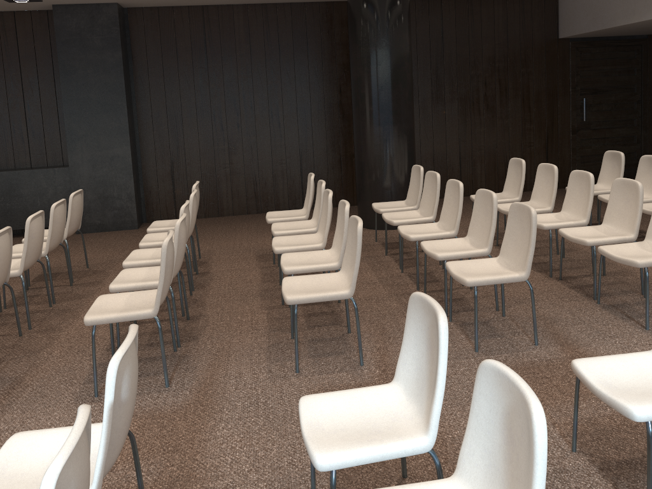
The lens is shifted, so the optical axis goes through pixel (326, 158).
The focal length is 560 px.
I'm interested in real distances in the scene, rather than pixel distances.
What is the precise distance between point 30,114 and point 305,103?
3.96m

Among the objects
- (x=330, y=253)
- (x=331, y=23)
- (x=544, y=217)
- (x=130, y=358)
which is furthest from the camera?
(x=331, y=23)

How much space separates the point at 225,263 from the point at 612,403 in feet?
14.5

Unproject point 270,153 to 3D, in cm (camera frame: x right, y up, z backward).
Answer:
(-84, 7, -851)

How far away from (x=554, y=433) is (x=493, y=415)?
138 centimetres

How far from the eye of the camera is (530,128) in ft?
29.8

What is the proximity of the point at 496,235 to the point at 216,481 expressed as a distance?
4.30m

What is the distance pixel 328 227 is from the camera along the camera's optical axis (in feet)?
15.5

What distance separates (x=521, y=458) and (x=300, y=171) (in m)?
7.18

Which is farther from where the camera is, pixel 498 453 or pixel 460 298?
pixel 460 298

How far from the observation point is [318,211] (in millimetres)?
5619

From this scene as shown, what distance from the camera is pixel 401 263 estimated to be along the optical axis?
533cm

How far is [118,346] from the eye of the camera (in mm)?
3906

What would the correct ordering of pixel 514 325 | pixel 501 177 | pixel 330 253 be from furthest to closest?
pixel 501 177 > pixel 330 253 > pixel 514 325

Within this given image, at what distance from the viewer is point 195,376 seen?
11.5ft

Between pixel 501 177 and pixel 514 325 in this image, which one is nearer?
pixel 514 325

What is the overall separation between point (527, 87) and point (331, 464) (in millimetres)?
8115

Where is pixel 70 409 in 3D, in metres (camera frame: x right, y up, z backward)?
(-1.47, -1.45, -3.21)

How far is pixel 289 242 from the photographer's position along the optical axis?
493 centimetres

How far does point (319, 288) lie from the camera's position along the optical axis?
145 inches

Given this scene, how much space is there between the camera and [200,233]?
7.47 metres

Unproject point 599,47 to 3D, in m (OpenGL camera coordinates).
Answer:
(4.48, 1.82, -9.15)

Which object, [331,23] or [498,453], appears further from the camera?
[331,23]
